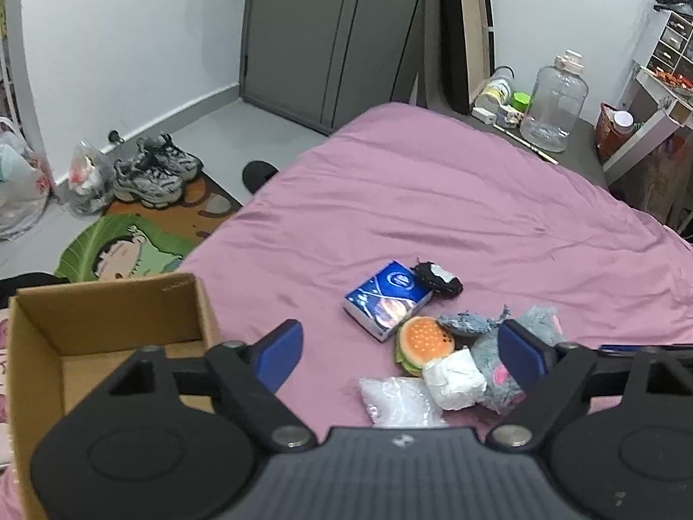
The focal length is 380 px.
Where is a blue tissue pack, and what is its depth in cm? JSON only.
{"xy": [394, 294], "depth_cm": 35.2}
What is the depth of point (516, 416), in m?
0.07
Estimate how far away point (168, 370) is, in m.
0.08
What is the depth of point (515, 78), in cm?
106.3
